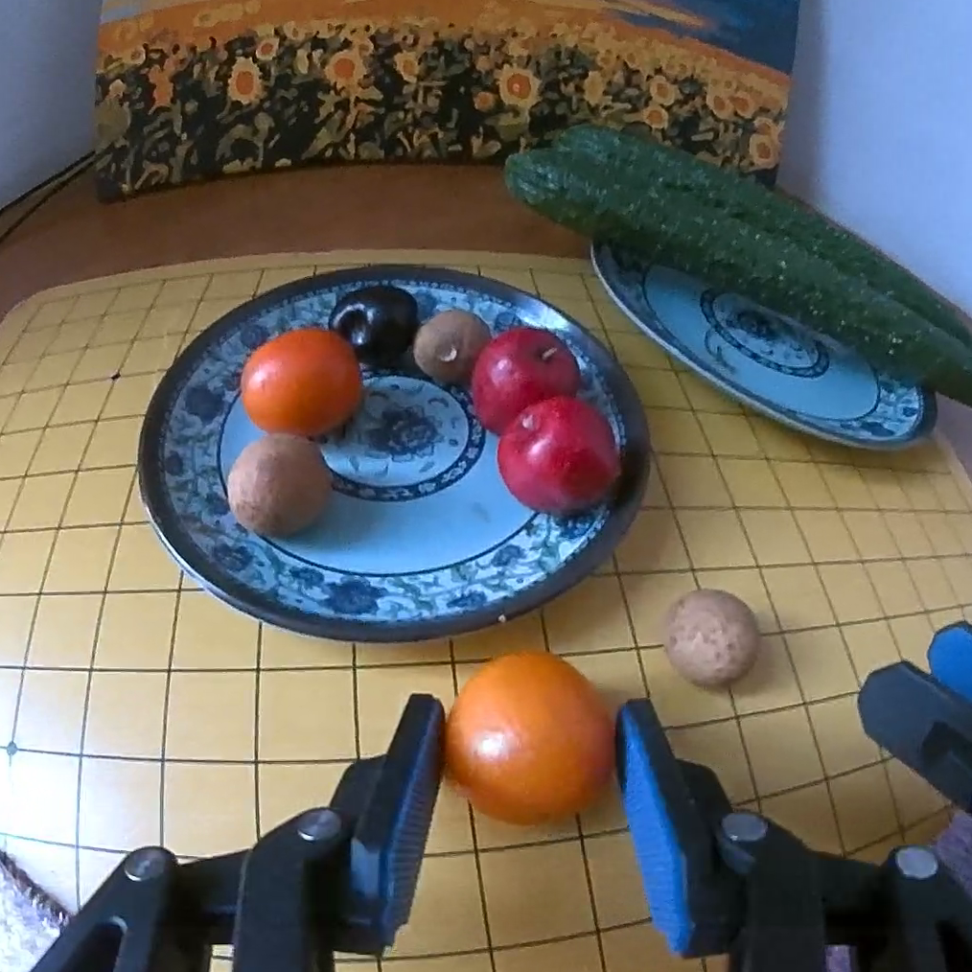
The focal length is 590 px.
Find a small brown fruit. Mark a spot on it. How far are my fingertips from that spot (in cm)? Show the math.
Where the fingertips would meet: pixel (524, 714), depth ~ 13.1 cm
Small brown fruit: pixel (711, 637), depth ~ 13.2 cm
Ahead = object depth - fingertip depth = 13.2 - 13.1 = 0.1 cm
Right of the fingertips ~ 4.4 cm
Down from the fingertips ~ -1.7 cm
Distance = sqrt(ahead**2 + right**2 + down**2) = sqrt(0.1**2 + 4.4**2 + (-1.7)**2) = 4.7 cm
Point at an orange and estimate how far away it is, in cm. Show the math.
Pixel: (529, 738)
Edge pixels: (446, 738), (614, 738)
Size in the image = 614 - 446 = 168 px
Actual size ~ 3.2 cm
Depth = focal length * actual size / size in the image = 590 * 3.2 / 168 = 11.2 cm
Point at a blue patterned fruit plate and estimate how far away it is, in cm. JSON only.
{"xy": [398, 580], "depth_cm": 14.2}
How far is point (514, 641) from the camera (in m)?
0.144
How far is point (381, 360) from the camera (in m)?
0.174
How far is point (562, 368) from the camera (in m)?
0.157
